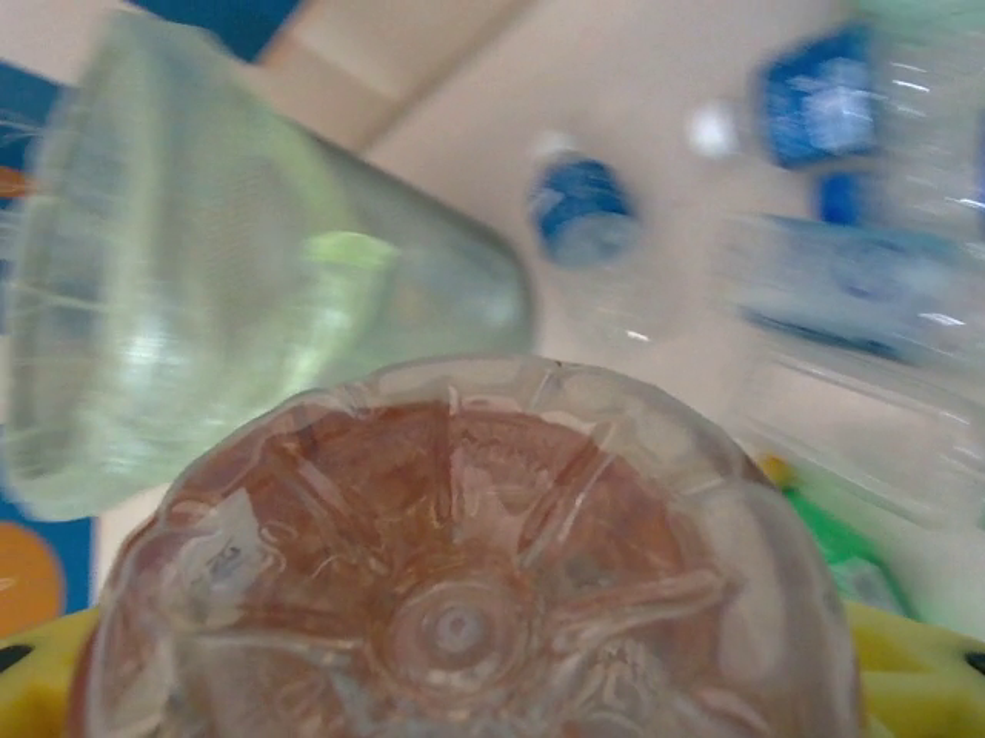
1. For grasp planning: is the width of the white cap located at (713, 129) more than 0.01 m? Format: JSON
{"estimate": true}
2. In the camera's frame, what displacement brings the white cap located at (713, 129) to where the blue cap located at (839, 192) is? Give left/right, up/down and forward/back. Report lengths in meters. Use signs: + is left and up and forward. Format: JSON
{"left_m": -0.048, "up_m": -0.048, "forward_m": -0.042}
